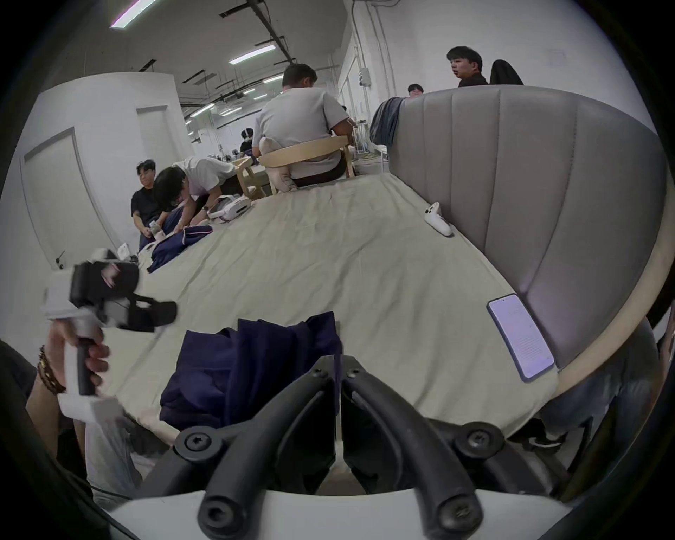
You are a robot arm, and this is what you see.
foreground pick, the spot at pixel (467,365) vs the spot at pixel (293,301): spot at pixel (467,365)
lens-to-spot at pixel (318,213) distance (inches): 28
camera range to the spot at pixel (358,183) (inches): 36
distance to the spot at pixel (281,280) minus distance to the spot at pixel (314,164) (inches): -21
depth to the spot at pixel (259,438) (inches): 2
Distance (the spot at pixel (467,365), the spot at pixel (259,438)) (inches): 12
